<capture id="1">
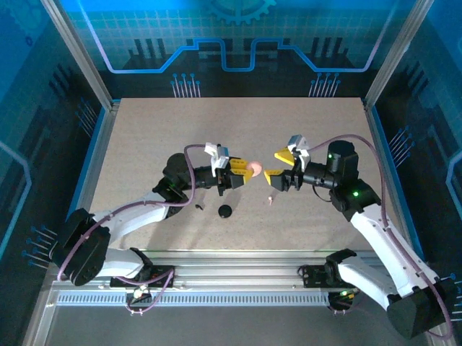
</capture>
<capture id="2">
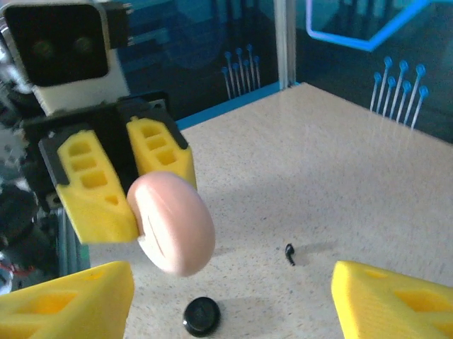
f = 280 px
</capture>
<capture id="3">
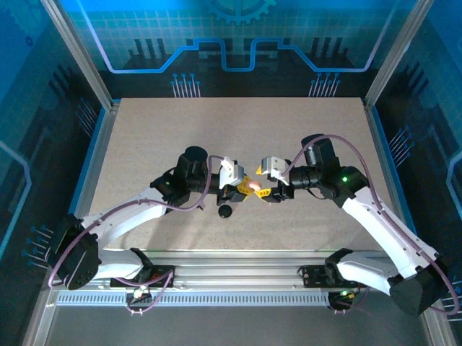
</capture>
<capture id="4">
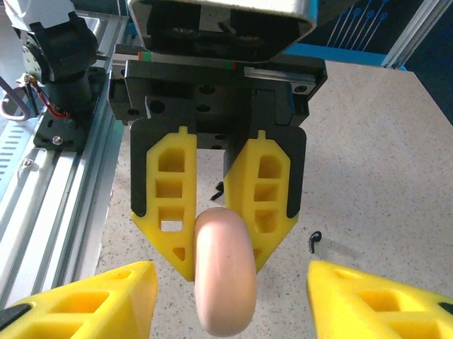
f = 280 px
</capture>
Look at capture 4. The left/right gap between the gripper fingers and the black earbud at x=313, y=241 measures 12.0 cm to the right.
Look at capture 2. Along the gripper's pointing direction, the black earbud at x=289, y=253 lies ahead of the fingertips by 25.2 cm.
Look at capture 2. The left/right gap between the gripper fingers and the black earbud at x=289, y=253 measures 9.1 cm to the right.
